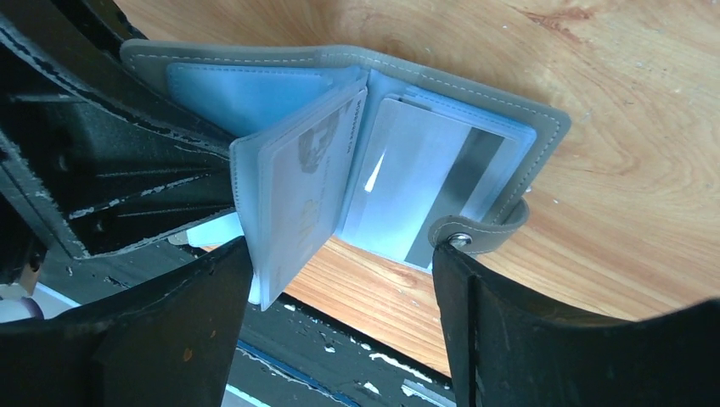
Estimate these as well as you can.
- Would you say the snap strap seen at <480, 233> lies more than 2.5 inches from where the camera is?
- Yes.
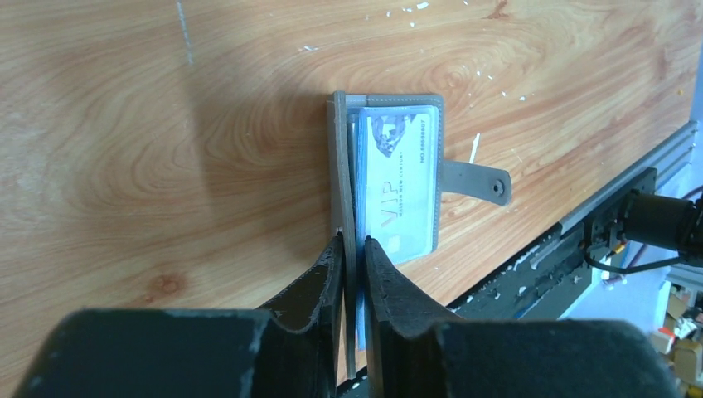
- Would you say the VIP card seen at <402, 182> lies more than 4 inches from where the camera is?
- Yes.
